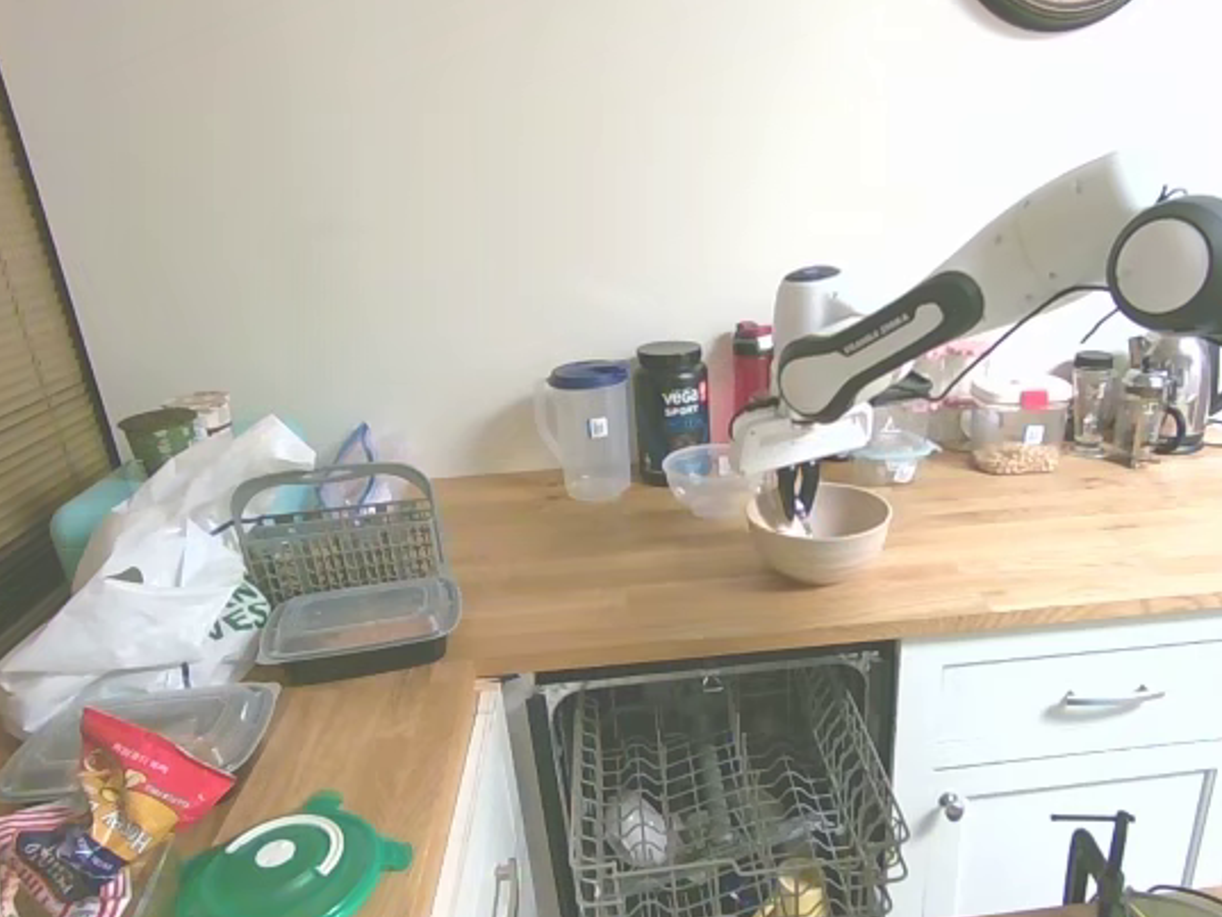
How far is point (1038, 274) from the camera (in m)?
0.815
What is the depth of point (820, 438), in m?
1.176
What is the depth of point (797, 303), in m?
1.047
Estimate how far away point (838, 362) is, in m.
0.942
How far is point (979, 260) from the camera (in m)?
0.839
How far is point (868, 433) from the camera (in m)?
1.202
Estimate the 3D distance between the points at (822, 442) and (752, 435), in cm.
11.1
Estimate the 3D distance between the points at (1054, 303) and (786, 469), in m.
0.428
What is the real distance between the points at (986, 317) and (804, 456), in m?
0.369
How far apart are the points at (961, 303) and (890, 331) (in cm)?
7.6
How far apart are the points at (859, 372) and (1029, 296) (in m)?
0.178
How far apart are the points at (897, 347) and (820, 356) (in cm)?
8.8
